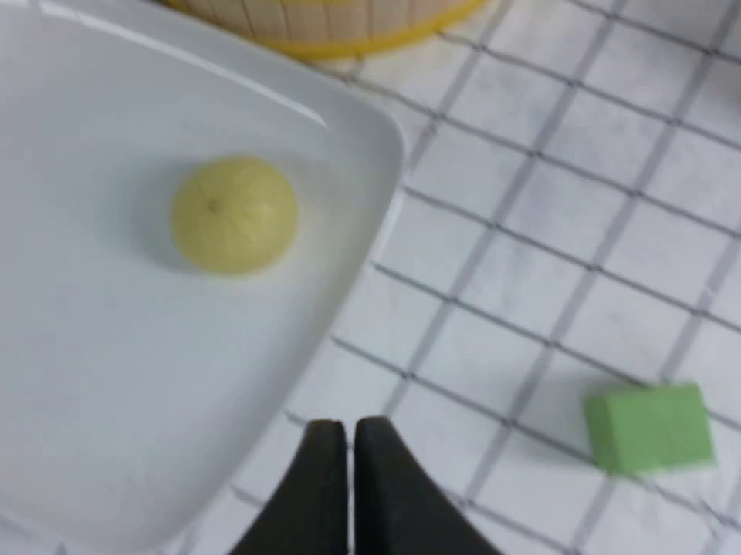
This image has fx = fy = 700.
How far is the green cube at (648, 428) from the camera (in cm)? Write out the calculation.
Actual size ≈ 4.5 cm
Edge pixels: (590, 439), (707, 418)
Apparent size = √((707 - 590)² + (439 - 418)²) = 119 px
Depth = focal length · actual size / apparent size = 700 · 4.5 / 119 = 26.5 cm
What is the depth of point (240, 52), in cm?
32.2
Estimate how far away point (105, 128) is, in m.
0.336
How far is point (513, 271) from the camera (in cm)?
31.6
